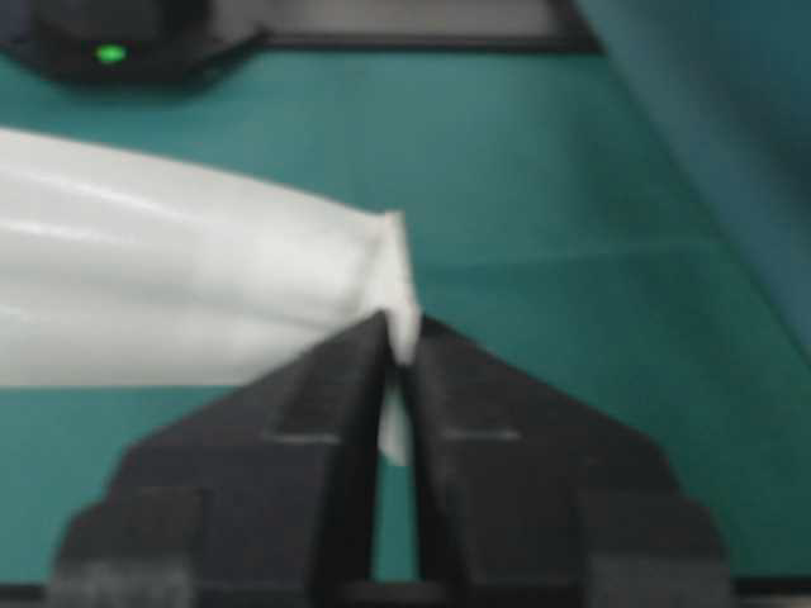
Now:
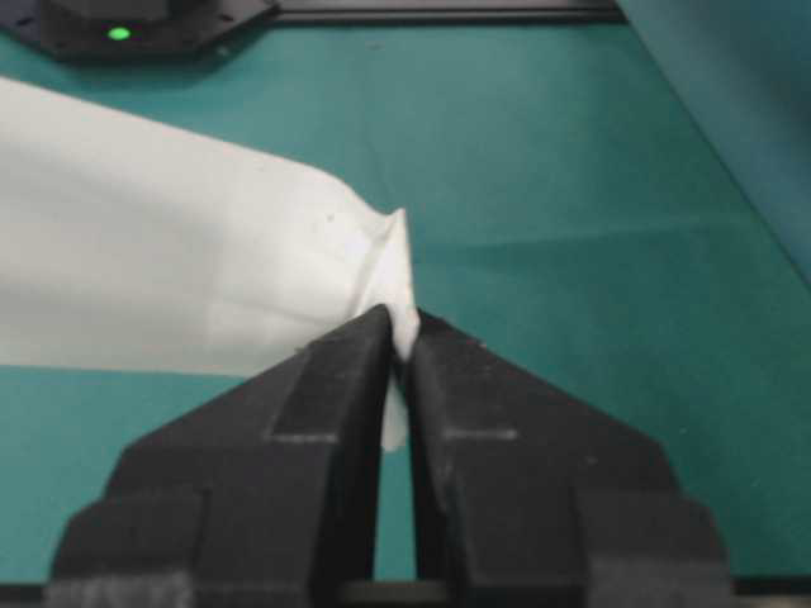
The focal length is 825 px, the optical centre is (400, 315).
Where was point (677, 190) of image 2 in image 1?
[652, 216]
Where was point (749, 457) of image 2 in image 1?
[720, 473]
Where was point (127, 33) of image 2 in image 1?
[119, 53]
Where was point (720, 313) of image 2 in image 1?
[693, 335]
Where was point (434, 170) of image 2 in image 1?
[418, 192]
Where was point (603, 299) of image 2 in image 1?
[582, 320]
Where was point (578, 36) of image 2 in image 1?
[558, 65]
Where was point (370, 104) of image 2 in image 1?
[357, 127]
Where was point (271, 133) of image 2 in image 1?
[260, 154]
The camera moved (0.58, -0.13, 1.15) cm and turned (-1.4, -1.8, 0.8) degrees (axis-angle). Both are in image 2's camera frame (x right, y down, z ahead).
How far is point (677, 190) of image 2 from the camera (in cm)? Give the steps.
Same point in image 1: (652, 216)
Lens distortion: small
Without the rotation = (652, 216) rotated by (1.4, 1.8, -0.8) degrees = (680, 191)
Shift in x = 680 − 677 = 3 px, too small to triangulate
Depth by eye ≈ 46.5 cm
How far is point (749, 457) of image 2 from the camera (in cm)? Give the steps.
Same point in image 1: (720, 473)
Lens distortion: small
Without the rotation = (720, 473) rotated by (1.4, 1.8, -0.8) degrees = (751, 449)
Shift in y = 449 − 457 = -8 px, too small to triangulate
Depth by eye ≈ 33.9 cm
